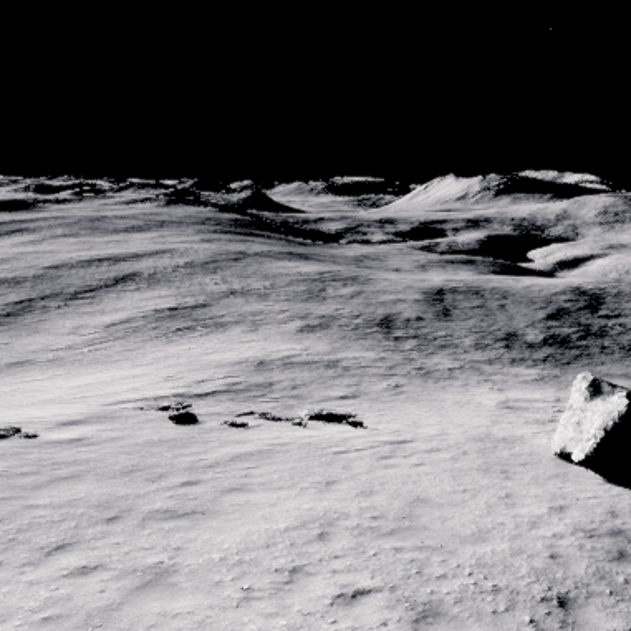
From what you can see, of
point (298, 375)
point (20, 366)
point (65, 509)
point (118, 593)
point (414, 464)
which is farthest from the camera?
point (20, 366)

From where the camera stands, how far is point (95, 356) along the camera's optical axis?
42675 mm

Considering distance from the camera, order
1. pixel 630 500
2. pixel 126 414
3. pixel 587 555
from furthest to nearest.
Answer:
pixel 126 414 > pixel 630 500 > pixel 587 555

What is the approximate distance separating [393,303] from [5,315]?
142 ft

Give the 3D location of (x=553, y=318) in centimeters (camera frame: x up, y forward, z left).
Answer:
(-68, 5573, -2527)

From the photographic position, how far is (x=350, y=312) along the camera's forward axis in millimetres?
56089

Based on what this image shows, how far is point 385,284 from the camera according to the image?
7083 centimetres

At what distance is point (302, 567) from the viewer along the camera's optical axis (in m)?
8.15

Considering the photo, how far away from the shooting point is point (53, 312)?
61345mm

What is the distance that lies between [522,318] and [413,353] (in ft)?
64.6

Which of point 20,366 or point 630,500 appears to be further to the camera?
point 20,366

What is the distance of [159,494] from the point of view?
11.3 meters

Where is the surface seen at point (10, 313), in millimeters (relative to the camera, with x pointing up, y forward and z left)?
(-308, 61179, 34108)

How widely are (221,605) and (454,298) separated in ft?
194

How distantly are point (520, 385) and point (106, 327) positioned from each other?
3995cm

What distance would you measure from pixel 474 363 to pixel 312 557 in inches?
1341

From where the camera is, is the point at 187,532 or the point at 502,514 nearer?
the point at 187,532

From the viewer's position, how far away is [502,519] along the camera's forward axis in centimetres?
1018

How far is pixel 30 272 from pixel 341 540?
86142 mm

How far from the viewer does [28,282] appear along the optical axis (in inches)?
3005

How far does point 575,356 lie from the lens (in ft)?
145

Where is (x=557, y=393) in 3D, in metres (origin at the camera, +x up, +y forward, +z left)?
(-4.91, 31.65, -14.84)
